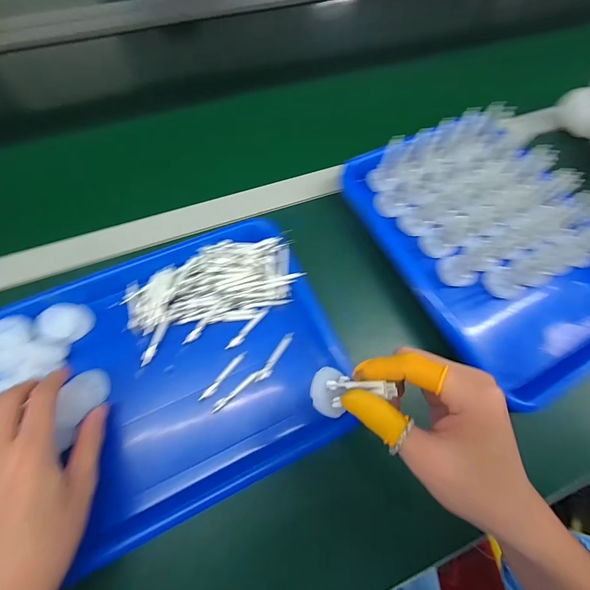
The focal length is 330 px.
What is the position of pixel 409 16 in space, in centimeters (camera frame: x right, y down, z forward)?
(22.8, -56.4, 64.6)

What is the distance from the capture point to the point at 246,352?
34.1cm

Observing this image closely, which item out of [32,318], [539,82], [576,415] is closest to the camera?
[32,318]

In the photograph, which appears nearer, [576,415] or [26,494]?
[26,494]

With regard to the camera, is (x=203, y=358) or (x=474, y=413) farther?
(x=203, y=358)

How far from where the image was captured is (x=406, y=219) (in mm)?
396

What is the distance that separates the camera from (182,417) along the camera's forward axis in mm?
313

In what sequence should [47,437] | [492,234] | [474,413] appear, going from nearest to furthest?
1. [474,413]
2. [47,437]
3. [492,234]

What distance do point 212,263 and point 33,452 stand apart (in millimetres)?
214

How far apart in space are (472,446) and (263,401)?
0.187 m

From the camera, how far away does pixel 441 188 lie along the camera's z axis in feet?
1.278

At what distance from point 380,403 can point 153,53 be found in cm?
173.2

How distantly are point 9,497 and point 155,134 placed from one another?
0.663 metres

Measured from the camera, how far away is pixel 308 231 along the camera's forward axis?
426mm

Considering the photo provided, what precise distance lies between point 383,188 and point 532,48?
43.7cm

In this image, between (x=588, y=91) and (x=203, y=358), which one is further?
(x=588, y=91)

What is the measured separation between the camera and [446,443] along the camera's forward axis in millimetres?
209

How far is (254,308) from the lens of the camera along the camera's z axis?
1.165ft

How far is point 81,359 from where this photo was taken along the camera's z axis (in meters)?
0.320

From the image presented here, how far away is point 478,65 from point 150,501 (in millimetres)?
848

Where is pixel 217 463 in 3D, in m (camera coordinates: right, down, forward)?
(-0.073, 0.156, 0.307)

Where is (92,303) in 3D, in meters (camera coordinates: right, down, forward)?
(-0.219, 0.009, 0.343)

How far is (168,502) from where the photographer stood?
0.288 metres
